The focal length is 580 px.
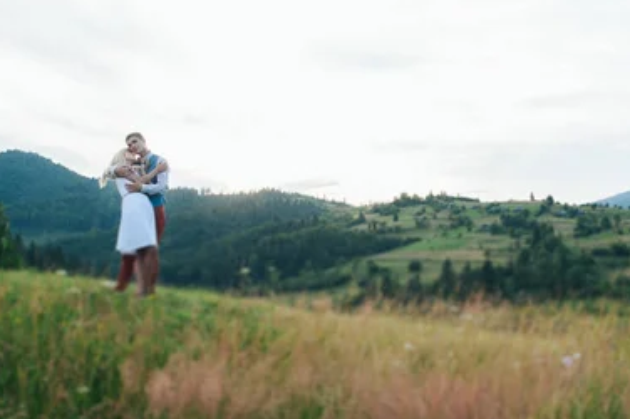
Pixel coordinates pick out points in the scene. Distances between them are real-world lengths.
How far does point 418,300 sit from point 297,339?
4.47m

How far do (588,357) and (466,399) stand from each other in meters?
1.64

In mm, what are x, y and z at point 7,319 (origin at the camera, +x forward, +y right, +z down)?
(6402, -3111, 1126)

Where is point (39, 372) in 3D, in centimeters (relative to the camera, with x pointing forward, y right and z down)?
(514, -225, 135)

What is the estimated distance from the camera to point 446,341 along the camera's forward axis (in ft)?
21.8

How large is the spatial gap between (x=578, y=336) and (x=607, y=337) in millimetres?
361

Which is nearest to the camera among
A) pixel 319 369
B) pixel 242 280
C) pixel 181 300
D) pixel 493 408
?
pixel 493 408

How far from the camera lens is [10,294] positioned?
25.5 ft

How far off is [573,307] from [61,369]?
7.58m

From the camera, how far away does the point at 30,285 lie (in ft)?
28.5

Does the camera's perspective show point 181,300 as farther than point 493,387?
Yes

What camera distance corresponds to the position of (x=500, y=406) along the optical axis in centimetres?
423

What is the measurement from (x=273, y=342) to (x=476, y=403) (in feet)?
8.71

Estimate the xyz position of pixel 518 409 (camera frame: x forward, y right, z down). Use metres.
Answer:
(4.19, 1.52, 1.49)

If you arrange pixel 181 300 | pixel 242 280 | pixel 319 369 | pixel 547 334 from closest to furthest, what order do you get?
pixel 319 369
pixel 547 334
pixel 181 300
pixel 242 280

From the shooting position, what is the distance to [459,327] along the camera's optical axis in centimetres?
765

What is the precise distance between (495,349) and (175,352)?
3304 millimetres

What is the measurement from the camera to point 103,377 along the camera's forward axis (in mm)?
5298

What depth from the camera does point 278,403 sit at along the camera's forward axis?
177 inches

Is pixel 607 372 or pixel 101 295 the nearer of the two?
pixel 607 372

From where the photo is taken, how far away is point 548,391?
4.38 meters

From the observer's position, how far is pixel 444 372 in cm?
494

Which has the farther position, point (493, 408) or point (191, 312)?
point (191, 312)
